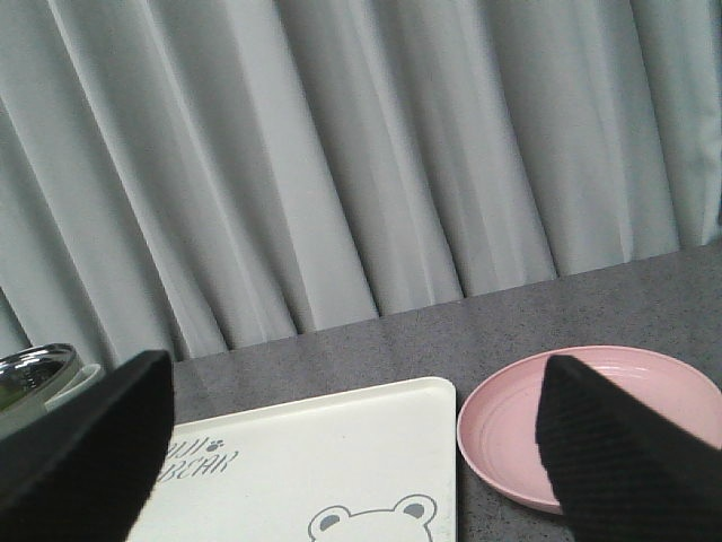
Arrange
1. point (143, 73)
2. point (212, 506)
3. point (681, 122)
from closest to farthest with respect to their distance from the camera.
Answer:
point (212, 506) < point (681, 122) < point (143, 73)

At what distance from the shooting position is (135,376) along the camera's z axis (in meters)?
0.101

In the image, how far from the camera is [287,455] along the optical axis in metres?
0.554

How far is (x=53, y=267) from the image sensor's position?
0.907m

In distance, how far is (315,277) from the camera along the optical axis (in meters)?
0.822

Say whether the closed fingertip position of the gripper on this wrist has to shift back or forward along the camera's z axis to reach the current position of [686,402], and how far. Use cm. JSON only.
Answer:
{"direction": "forward", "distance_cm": 31.3}

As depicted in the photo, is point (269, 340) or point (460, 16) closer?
point (460, 16)

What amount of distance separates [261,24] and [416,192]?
0.293 m

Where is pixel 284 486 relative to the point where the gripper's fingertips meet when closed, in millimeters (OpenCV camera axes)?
(-68, 180, 390)

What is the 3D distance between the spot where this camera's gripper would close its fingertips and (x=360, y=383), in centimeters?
55.0

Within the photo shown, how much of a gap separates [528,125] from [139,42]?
1.730 ft

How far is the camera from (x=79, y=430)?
0.083m

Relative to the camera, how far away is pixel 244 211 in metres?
0.809

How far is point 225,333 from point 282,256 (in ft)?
0.560

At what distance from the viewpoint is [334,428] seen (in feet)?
1.873

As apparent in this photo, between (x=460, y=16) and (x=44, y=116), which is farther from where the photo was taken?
(x=44, y=116)

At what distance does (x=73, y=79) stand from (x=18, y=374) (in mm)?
403

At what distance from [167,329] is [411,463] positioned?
1.828 ft

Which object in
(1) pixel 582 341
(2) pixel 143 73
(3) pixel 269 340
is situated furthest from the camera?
(3) pixel 269 340

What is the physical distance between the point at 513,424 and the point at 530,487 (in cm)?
8.0

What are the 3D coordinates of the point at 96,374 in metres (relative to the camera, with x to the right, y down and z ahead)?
(-0.278, 0.127, 0.594)

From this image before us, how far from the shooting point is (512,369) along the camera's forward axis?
0.534 m

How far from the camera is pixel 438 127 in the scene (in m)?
0.748

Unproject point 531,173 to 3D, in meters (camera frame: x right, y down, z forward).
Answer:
(0.228, -0.107, 0.743)

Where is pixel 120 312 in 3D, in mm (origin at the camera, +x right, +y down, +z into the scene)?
(-380, 92, 893)

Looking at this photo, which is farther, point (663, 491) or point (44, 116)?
point (44, 116)

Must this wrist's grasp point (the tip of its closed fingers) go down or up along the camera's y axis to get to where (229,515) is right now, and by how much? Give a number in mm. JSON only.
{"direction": "down", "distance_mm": 200}
